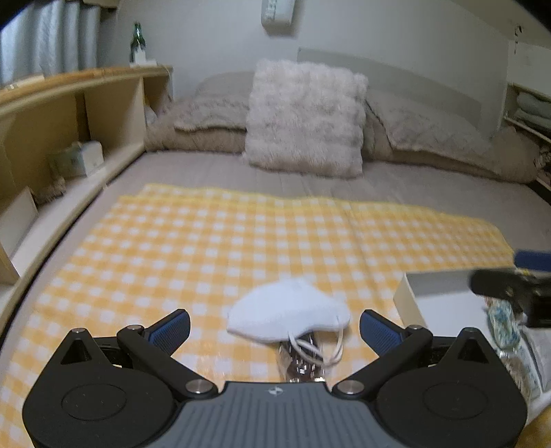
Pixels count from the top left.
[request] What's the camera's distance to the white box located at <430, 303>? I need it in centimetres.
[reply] Approximately 34.4 cm.
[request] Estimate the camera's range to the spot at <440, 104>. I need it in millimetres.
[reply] Approximately 1012 mm.
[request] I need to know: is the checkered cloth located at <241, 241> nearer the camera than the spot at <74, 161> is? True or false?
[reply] True.
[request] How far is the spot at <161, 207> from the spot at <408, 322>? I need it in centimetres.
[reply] Approximately 48.8 cm.
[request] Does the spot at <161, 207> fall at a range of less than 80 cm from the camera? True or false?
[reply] True.
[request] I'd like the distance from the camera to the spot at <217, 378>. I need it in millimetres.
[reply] Approximately 241 mm.
